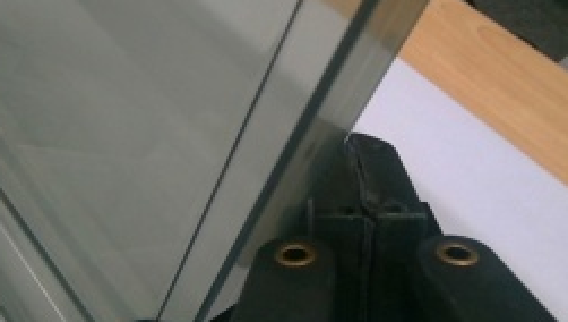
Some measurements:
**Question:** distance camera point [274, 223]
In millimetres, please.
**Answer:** 87 millimetres

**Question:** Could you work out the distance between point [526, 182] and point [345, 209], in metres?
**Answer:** 0.154 metres

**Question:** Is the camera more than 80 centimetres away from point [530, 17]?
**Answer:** yes

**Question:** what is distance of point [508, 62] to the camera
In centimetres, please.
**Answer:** 28.0 centimetres

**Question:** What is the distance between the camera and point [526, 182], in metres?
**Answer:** 0.205 metres

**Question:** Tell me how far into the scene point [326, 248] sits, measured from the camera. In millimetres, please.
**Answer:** 73 millimetres

